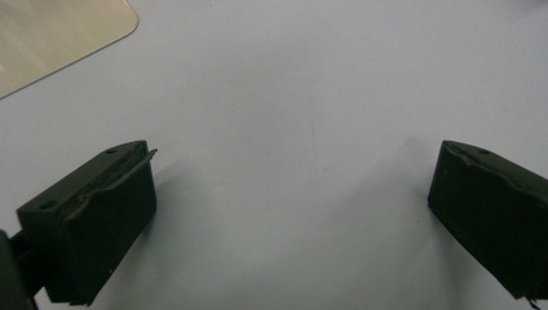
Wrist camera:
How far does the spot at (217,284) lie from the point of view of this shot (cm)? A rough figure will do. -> 9
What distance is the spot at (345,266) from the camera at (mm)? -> 88
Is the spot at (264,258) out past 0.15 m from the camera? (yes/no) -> no
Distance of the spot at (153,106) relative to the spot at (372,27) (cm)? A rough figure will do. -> 10
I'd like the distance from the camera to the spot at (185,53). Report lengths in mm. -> 121
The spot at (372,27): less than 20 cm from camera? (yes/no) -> yes
